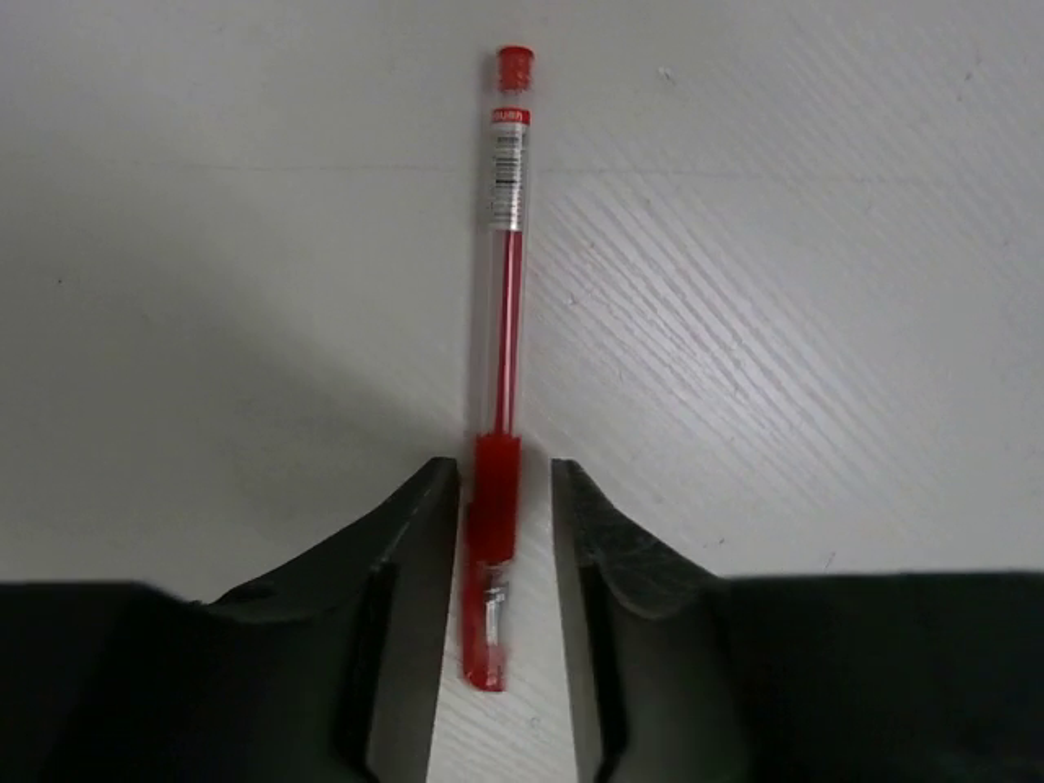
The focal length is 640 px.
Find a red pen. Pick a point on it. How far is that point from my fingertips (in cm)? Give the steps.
Where the fingertips would meet: at (501, 470), depth ≈ 14.9 cm
Red pen: at (491, 521), depth ≈ 15.1 cm
Ahead = object depth - fingertip depth = 15.1 - 14.9 = 0.2 cm
Right of the fingertips ≈ -0.2 cm
Down from the fingertips ≈ 1.2 cm
Distance = √(ahead² + right² + down²) = √(0.2² + (-0.2)² + 1.2²) = 1.2 cm
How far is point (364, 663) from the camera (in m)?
0.067
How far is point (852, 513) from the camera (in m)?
0.177
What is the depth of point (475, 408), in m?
0.152
